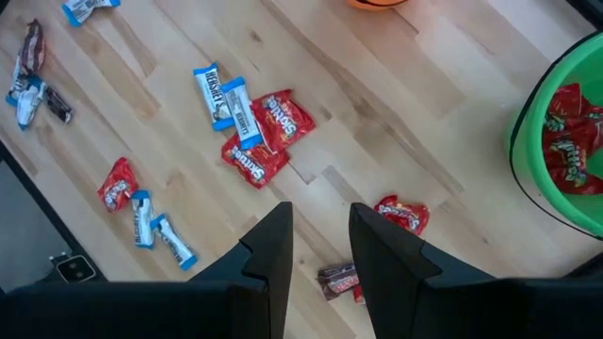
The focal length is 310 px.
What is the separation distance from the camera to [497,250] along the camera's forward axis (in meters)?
0.37

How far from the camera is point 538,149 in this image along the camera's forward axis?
23.5 cm

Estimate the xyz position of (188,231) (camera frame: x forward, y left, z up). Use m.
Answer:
(0.462, 0.167, -0.097)

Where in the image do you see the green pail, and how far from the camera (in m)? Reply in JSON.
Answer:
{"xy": [565, 150], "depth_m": 0.317}

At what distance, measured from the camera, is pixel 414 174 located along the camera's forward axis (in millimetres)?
384

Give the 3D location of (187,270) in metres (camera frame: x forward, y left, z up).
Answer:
(0.466, 0.171, -0.158)

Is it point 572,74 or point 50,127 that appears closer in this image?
point 572,74

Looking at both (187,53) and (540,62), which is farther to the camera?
(187,53)

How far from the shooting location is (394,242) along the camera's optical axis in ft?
0.24

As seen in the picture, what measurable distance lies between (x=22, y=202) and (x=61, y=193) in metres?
0.09

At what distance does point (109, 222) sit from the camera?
49.4 cm

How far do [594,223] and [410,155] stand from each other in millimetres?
187

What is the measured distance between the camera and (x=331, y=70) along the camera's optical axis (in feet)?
1.31

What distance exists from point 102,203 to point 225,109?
0.27m

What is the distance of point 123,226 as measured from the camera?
1.603 feet

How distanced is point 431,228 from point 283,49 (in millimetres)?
302

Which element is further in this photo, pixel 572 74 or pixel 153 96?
pixel 153 96

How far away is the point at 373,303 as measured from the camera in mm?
83
